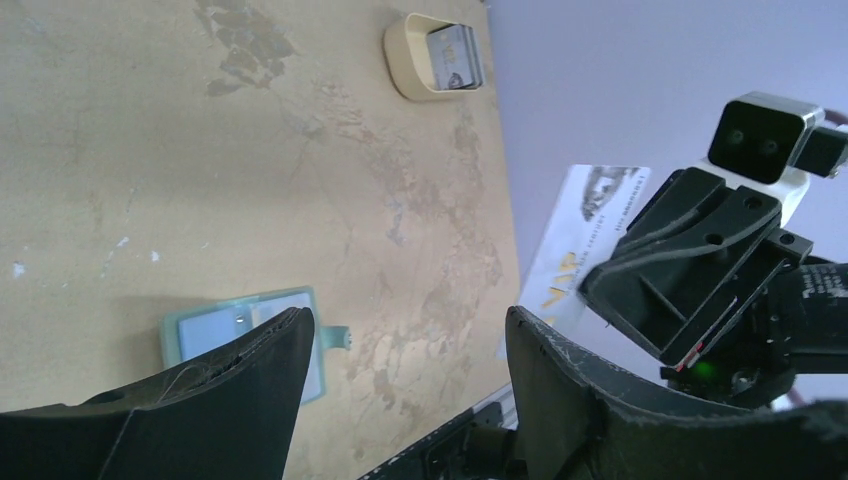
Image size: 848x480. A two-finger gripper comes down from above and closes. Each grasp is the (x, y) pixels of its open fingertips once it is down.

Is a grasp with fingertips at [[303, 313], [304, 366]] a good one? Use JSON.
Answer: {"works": false, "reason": "misses"}

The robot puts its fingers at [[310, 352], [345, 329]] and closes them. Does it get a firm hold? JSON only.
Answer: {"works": true}

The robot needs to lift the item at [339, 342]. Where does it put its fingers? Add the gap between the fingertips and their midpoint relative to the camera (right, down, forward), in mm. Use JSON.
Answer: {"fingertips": [[320, 364], [333, 313]], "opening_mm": 48, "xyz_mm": [-97, 88, 403]}

